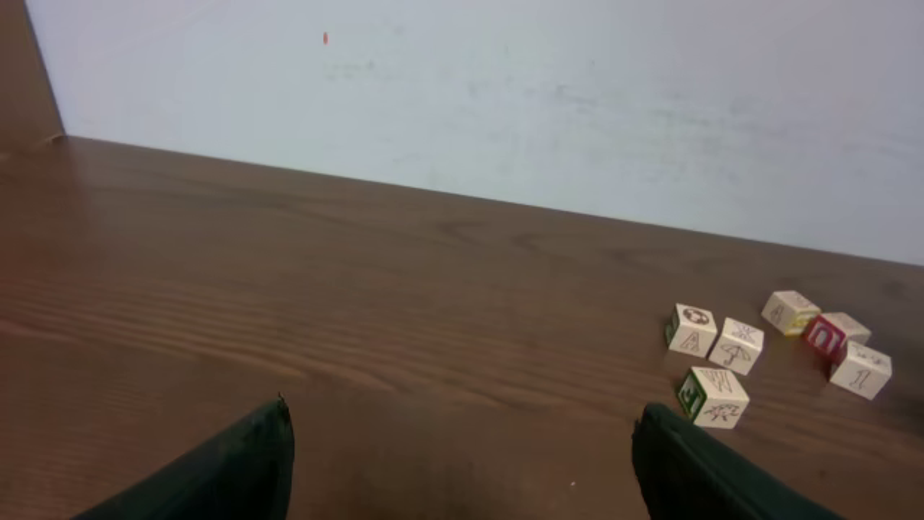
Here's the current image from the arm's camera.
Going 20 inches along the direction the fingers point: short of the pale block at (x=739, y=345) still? no
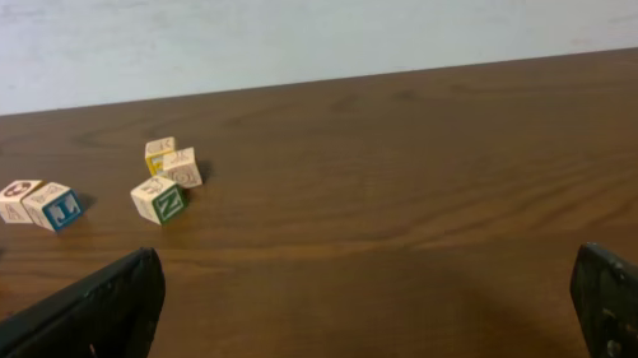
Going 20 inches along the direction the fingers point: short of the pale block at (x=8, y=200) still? no
